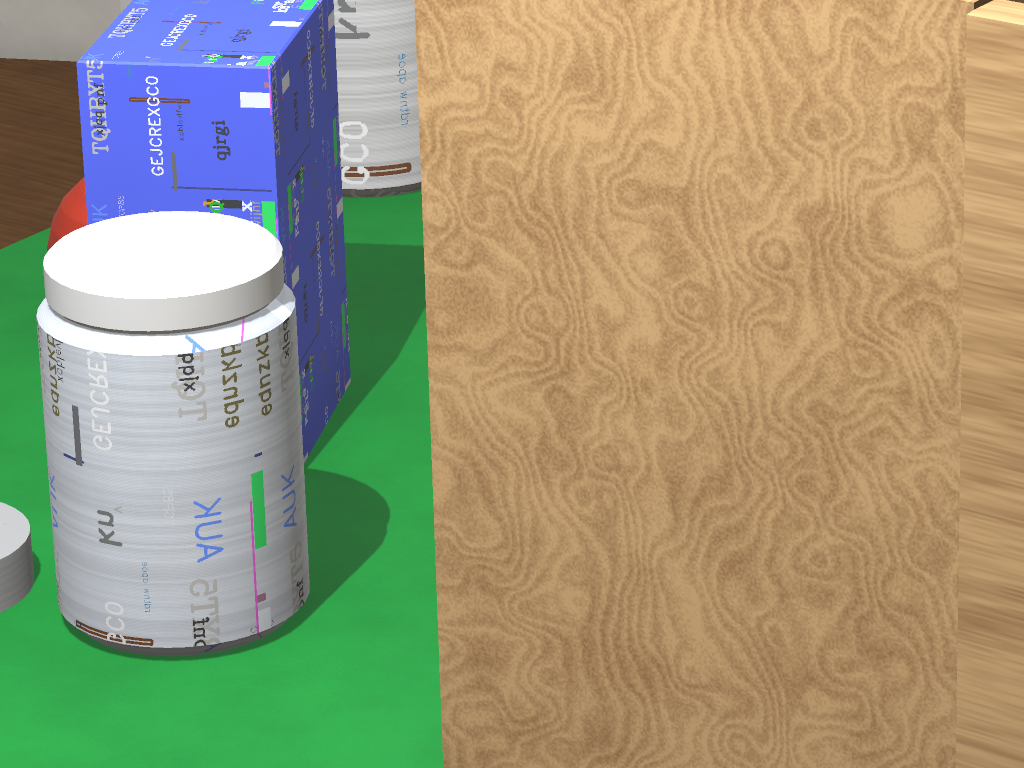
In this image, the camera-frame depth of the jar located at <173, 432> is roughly 1333 mm.
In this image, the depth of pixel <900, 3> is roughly 1061 mm.
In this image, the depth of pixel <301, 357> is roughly 1502 mm.
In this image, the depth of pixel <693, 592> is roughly 1166 mm.
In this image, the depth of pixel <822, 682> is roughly 1149 mm.
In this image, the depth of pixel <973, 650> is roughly 1107 mm.
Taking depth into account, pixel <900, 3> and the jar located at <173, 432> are 361 mm apart.
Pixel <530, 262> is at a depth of 1161 mm.
